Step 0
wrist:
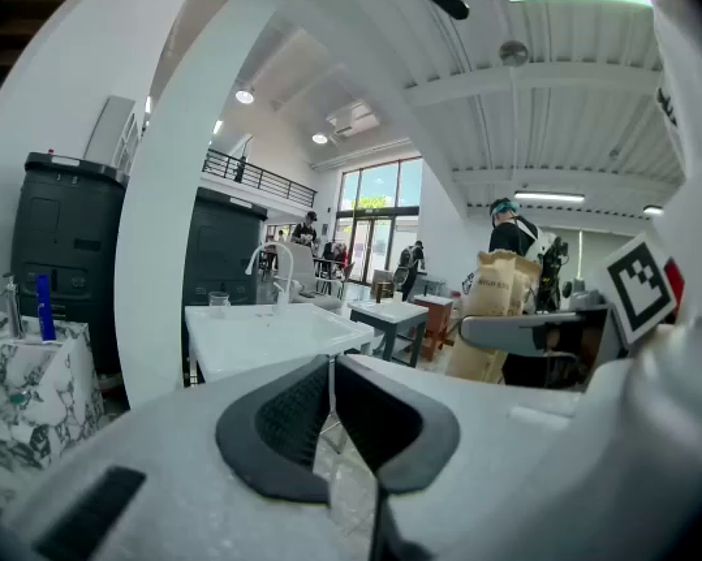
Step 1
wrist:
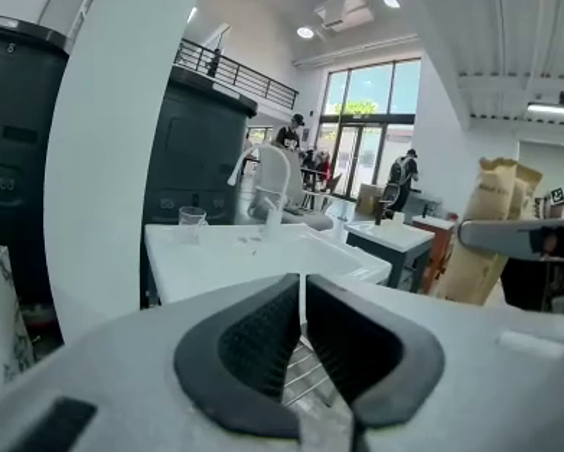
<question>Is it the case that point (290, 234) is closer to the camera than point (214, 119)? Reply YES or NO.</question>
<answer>NO</answer>
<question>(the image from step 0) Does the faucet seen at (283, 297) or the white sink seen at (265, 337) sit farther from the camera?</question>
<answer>The faucet</answer>
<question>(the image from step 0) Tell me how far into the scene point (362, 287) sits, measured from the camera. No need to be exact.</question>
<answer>6.26 m</answer>
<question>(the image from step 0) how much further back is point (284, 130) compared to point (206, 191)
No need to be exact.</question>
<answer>4.47 m</answer>
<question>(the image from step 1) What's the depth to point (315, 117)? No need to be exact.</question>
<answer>6.30 m</answer>
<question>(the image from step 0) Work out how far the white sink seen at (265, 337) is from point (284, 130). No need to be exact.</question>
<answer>7.01 m</answer>
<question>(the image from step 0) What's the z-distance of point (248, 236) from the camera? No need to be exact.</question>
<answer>0.99 m</answer>
